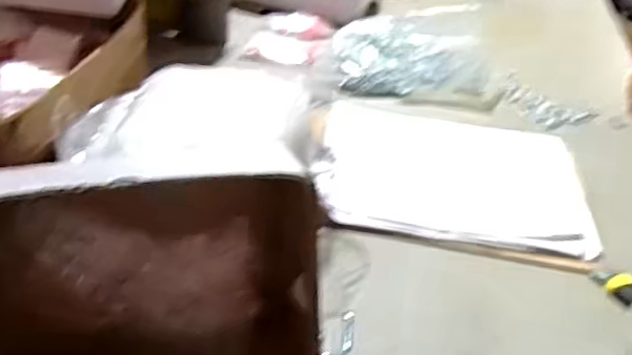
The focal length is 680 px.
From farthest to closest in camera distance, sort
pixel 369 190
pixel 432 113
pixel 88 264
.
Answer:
pixel 432 113 → pixel 369 190 → pixel 88 264

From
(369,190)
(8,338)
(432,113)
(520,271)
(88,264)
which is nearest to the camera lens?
(8,338)

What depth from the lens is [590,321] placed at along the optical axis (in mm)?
641

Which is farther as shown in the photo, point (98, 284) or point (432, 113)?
point (432, 113)

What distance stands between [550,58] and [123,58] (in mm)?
809

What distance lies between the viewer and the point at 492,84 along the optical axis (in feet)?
3.382

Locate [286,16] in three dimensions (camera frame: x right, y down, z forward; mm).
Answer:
(-51, -276, 1155)

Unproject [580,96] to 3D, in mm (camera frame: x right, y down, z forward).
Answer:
(469, -145, 1233)

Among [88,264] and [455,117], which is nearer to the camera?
[88,264]

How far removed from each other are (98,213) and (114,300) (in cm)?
7.5

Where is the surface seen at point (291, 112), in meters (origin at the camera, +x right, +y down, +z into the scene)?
(-0.024, -0.064, 0.666)

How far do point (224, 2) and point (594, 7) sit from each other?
71.9cm

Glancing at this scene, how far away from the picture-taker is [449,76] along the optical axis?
1.023m

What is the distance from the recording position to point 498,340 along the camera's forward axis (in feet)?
2.023

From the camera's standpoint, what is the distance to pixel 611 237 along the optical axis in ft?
2.472

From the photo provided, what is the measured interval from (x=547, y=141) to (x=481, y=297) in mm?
318

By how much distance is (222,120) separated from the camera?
0.633 m

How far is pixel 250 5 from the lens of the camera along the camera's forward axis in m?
1.120

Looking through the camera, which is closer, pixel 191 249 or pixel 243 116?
pixel 191 249

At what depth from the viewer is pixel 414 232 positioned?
0.730 meters

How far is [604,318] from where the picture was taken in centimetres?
64.7

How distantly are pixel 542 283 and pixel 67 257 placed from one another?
44.7 centimetres

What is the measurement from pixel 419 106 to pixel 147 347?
1.837 ft
